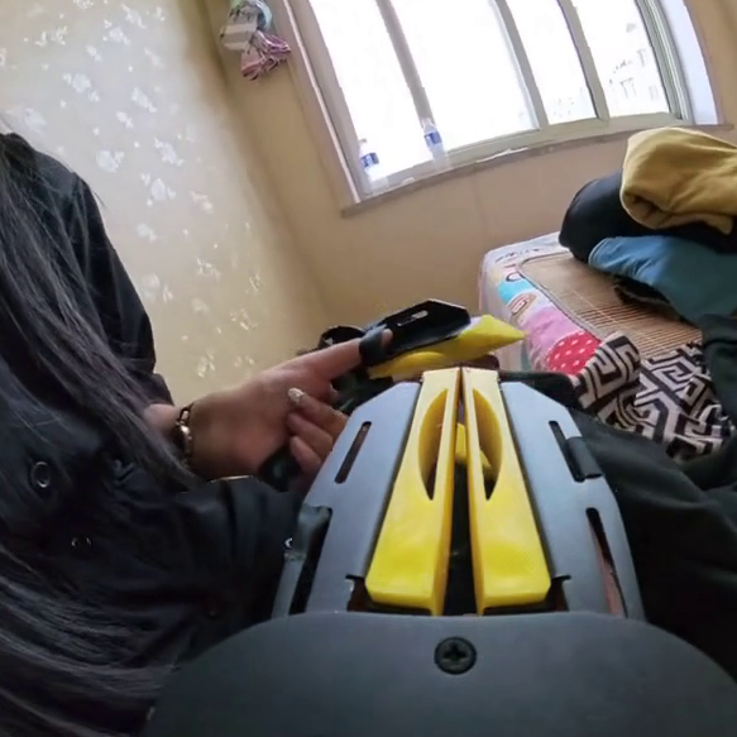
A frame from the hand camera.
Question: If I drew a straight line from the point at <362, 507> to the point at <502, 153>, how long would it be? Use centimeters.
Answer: about 171.6 centimeters

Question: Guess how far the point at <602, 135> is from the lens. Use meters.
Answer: about 1.188 meters

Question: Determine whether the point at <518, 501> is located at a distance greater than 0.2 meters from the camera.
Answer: no

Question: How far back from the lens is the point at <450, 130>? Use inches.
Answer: about 56.4 inches

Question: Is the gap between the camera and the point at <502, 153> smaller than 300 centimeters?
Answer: yes

